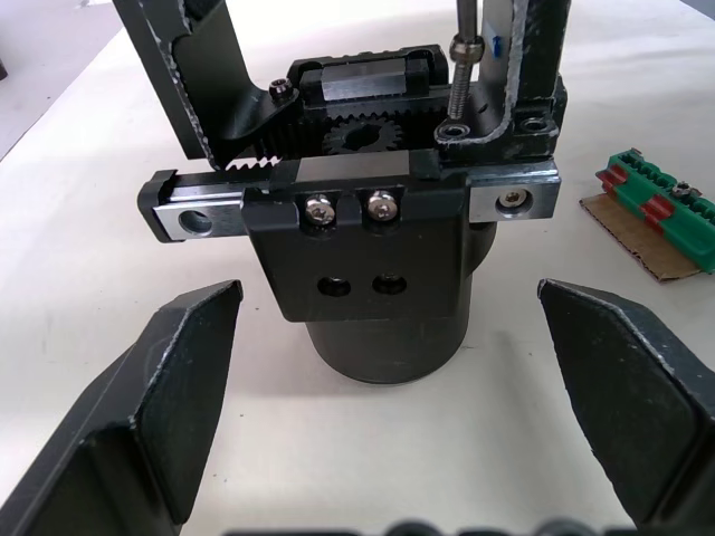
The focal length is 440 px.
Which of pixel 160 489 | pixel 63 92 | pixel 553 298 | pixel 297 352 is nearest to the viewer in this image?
pixel 160 489

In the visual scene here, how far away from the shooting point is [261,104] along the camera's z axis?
0.094 metres

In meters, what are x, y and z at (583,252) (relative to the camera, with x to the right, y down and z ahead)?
(0.073, -0.004, 0.140)

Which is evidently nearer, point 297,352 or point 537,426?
point 537,426

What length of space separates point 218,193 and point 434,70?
0.055m

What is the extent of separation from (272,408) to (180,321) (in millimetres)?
50

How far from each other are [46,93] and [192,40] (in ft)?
1.079

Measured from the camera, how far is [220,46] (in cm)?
8.1

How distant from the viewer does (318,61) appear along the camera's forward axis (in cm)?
10.3

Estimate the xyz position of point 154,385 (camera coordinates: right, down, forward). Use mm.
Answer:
(-29, 17, 63)

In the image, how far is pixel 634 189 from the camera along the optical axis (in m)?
0.144

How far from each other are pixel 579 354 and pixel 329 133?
0.067 metres

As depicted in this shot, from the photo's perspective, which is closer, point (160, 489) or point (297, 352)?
point (160, 489)

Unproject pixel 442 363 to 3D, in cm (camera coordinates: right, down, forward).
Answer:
(2.3, 2.6, 11.7)

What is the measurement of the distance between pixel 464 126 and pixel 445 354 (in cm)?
6.1

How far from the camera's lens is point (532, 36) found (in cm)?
6.1

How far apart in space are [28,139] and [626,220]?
321 mm

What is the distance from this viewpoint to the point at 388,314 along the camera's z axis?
0.083 metres

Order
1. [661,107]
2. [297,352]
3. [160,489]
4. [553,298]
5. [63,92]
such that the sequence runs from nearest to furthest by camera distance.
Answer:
[160,489], [553,298], [297,352], [661,107], [63,92]

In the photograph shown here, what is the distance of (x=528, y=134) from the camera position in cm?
7.0

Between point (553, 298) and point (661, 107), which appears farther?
point (661, 107)

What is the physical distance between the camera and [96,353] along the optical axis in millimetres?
136

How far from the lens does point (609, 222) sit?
14.6 centimetres
